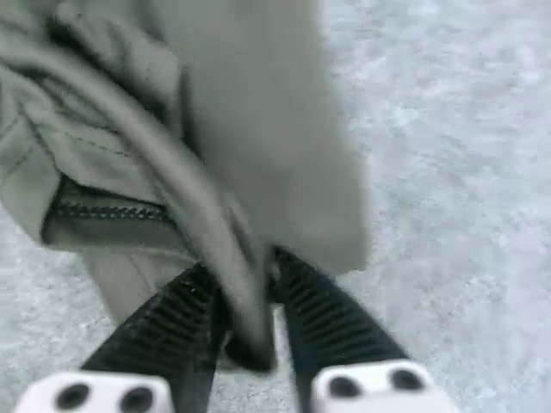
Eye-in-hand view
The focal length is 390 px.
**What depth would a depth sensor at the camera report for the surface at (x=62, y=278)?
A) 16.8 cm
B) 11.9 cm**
A

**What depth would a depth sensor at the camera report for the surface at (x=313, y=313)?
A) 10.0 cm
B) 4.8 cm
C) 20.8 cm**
A

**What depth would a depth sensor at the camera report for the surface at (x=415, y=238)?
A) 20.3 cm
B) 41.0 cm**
A

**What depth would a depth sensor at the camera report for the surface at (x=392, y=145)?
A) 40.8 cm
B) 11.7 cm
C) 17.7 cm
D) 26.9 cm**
C

